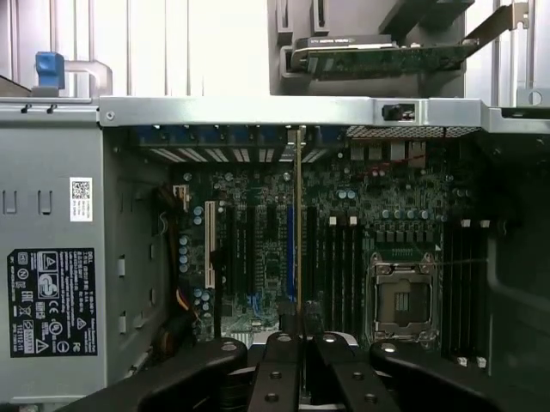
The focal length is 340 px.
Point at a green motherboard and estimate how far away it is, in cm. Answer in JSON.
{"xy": [257, 224], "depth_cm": 34.5}
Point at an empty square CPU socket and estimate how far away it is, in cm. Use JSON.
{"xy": [400, 299], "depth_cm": 35.0}
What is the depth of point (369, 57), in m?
0.29
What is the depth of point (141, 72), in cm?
35.5
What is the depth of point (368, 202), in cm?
34.9
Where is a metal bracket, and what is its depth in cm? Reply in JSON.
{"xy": [492, 28], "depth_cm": 26.5}
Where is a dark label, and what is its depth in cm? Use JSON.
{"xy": [51, 299], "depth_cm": 19.6}
